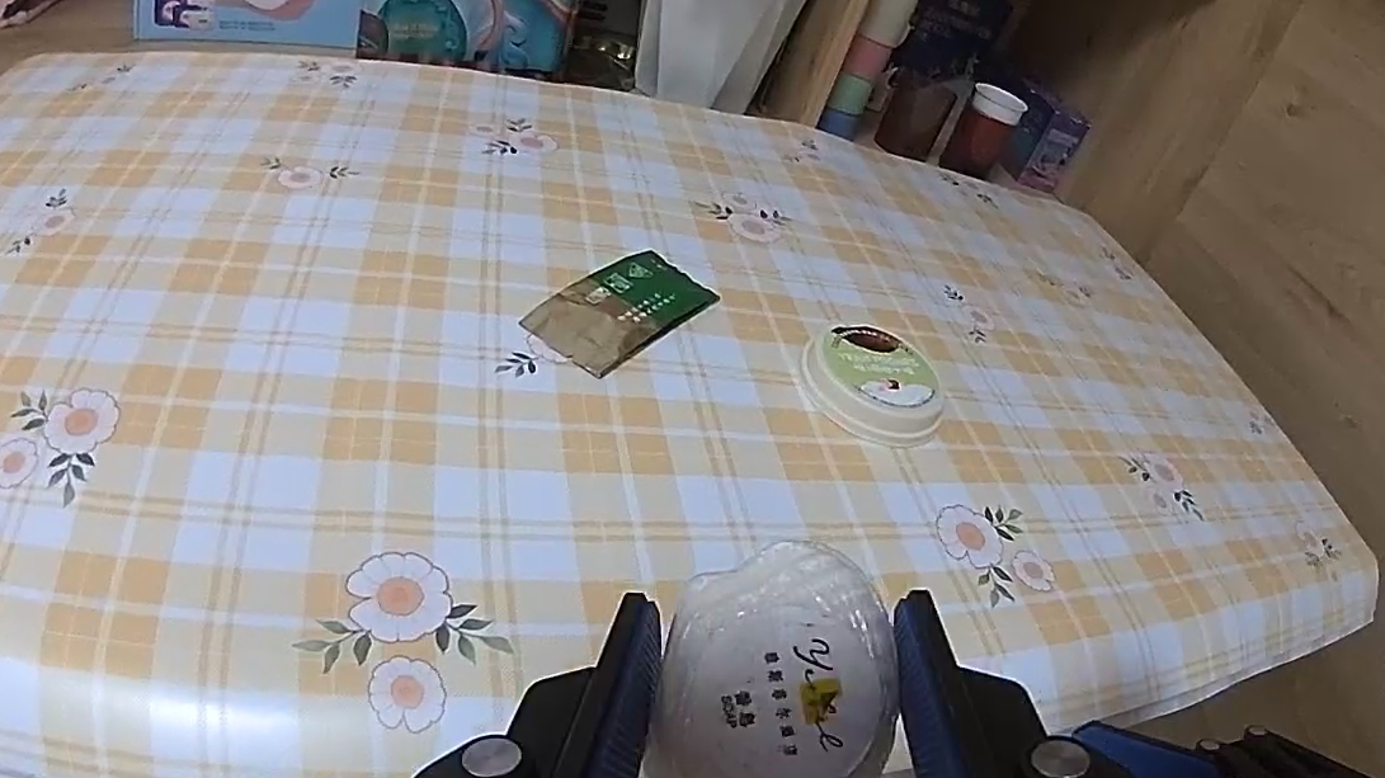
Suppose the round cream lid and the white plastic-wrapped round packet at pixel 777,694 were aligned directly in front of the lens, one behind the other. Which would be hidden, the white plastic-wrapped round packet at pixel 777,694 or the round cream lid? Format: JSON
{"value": "the round cream lid"}

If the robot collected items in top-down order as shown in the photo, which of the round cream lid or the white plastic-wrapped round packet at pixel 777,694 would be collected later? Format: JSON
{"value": "the white plastic-wrapped round packet"}

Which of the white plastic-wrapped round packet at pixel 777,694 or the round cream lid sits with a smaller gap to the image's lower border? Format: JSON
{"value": "the white plastic-wrapped round packet"}

